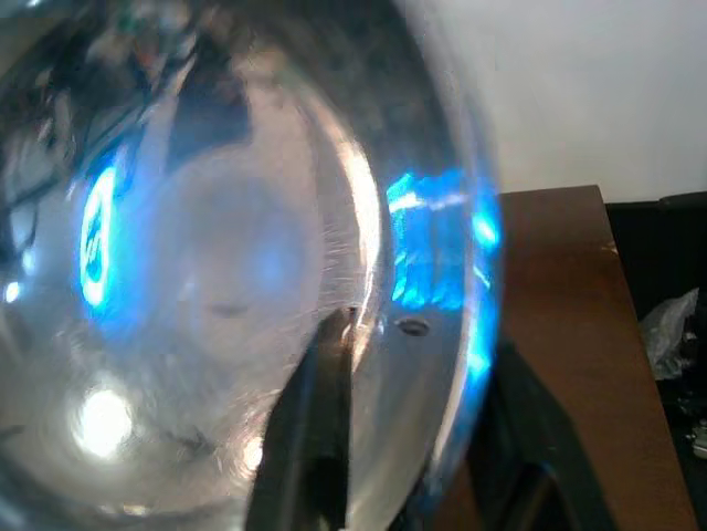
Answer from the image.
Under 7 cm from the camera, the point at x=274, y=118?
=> no
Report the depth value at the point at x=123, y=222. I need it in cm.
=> around 13 cm
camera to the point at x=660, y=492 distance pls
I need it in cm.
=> around 23 cm
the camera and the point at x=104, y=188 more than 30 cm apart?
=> no
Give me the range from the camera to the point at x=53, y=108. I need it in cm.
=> around 13 cm
